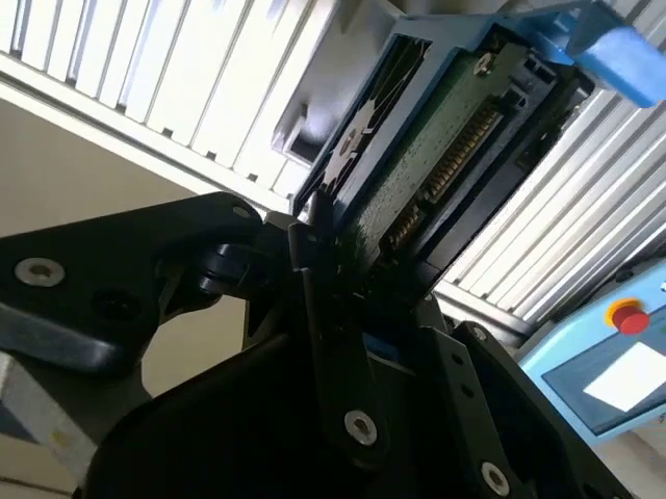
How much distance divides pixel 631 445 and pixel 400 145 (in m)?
0.899

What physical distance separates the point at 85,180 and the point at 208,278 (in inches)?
13.54

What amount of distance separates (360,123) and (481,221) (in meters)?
0.082

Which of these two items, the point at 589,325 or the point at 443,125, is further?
the point at 589,325

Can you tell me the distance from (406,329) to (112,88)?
335 millimetres

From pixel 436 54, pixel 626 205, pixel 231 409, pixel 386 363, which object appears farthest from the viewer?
pixel 626 205

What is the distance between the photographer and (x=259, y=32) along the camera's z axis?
1.027 feet

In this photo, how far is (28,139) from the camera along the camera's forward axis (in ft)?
1.171

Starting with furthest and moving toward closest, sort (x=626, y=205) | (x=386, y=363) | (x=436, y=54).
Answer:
(x=626, y=205) → (x=436, y=54) → (x=386, y=363)

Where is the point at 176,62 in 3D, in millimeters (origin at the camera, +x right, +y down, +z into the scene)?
(-123, -147, 325)

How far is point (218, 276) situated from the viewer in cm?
10.4

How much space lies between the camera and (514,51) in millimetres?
93

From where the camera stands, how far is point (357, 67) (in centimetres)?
31.5

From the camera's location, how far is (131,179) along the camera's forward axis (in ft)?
1.237

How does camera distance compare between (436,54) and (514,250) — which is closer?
(436,54)

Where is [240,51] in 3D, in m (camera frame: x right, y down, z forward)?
(-0.071, -0.153, 0.320)

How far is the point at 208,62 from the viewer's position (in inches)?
12.78

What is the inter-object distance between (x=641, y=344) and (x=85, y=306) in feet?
1.765

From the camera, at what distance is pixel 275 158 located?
367mm

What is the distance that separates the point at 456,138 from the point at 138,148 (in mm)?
333

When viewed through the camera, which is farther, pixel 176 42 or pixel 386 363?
pixel 176 42

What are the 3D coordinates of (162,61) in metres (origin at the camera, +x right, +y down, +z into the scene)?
(-0.134, -0.147, 0.324)

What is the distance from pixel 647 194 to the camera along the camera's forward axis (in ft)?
1.255
